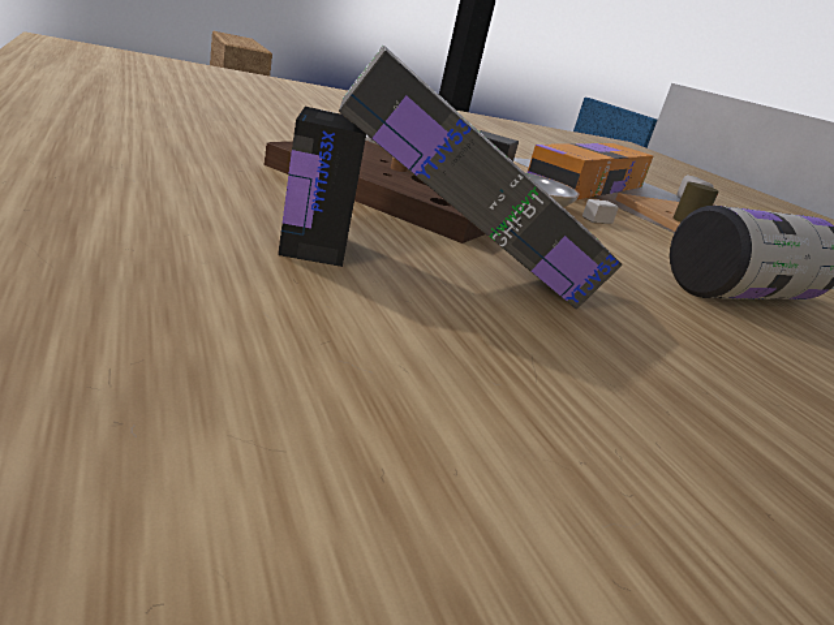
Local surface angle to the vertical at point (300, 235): 0 degrees
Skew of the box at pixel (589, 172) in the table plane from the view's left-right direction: 52 degrees
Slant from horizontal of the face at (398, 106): 90 degrees
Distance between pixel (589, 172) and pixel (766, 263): 271 mm
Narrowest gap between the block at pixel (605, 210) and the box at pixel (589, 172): 52 mm
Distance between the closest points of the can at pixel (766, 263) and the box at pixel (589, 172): 187 mm
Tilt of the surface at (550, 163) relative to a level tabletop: 90 degrees
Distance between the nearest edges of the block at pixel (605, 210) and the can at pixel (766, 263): 119 mm
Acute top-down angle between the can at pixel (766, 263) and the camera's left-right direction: 25 degrees
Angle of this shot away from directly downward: 65 degrees
